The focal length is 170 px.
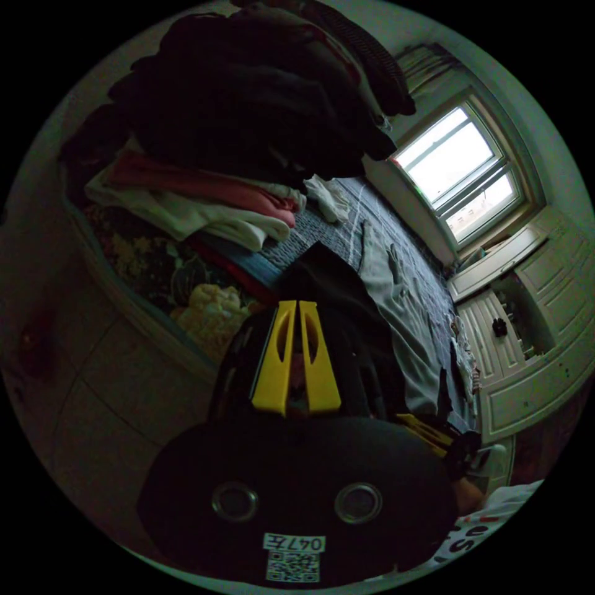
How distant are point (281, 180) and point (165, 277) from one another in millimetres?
231

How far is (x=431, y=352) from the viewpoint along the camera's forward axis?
58.6 centimetres

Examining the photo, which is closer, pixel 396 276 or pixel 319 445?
pixel 319 445

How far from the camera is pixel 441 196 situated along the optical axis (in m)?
1.785

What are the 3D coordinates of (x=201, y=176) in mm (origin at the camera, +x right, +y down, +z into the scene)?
(-132, -169, 177)

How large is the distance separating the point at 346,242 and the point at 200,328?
42.5cm

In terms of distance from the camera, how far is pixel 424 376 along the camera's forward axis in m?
0.428

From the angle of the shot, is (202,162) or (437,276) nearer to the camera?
(202,162)

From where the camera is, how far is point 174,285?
187mm

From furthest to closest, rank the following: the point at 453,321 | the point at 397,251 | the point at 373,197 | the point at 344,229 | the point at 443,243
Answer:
the point at 443,243 → the point at 373,197 → the point at 453,321 → the point at 397,251 → the point at 344,229

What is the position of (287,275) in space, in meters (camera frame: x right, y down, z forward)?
(-0.019, -0.043, 0.276)

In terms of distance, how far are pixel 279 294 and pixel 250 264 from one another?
5.9cm

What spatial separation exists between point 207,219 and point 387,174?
230.5 cm

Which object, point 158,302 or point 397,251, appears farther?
point 397,251

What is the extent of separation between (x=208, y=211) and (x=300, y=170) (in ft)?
0.574

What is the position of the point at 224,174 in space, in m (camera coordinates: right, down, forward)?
(-0.103, -0.176, 0.189)

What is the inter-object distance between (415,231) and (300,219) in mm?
2358

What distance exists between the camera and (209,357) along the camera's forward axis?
0.186 meters

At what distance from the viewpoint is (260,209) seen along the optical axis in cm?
24.2

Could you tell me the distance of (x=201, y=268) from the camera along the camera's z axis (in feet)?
0.675

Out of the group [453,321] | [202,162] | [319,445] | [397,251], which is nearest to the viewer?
[319,445]

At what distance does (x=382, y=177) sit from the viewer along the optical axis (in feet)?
5.381

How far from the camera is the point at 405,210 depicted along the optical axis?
1.810 m
